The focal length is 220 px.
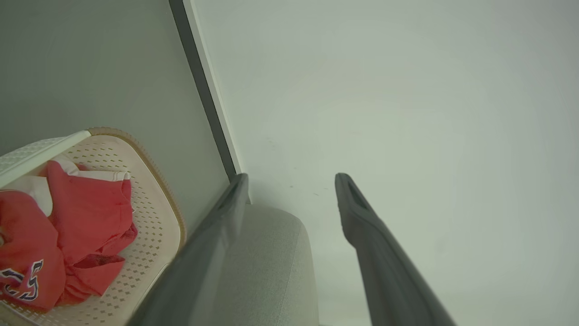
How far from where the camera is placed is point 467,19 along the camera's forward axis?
0.465 meters

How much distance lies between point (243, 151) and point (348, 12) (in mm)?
495

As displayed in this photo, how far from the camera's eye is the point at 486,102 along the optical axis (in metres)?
0.545

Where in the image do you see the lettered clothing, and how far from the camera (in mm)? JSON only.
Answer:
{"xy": [86, 208], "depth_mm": 337}

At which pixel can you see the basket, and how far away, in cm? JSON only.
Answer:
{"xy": [158, 180], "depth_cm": 36.2}

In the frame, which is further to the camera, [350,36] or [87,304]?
[350,36]

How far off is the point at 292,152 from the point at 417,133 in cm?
37.2

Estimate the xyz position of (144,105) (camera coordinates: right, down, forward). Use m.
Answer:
(-0.359, -0.165, 0.524)

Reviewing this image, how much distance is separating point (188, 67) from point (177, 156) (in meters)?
0.285

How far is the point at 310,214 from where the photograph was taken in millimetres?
859

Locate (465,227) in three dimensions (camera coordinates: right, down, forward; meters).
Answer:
(0.617, 0.194, 0.759)

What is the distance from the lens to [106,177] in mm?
351

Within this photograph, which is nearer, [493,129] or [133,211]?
[133,211]

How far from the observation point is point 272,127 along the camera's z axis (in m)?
0.690

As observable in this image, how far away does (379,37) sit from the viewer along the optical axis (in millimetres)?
516

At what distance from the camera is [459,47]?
498 millimetres

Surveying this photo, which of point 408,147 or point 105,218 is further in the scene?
point 408,147

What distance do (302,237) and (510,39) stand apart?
0.780 metres

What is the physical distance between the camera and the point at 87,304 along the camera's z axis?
0.352 m
